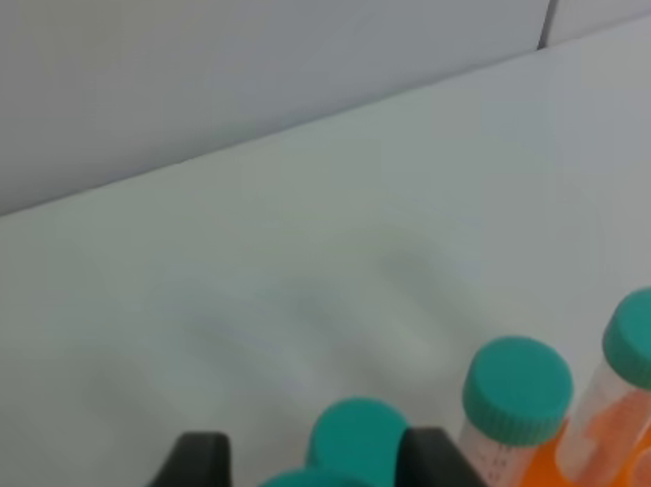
<question>How wide must the gripper open to fit around the teal screw cap near x=519, y=381? Give it in metres.</question>
<answer>Roughly 0.017 m.</answer>
<question>What's the z-distance of the teal screw cap near x=519, y=381 from the camera? Give it in metres.</question>
<answer>Roughly 0.159 m.</answer>
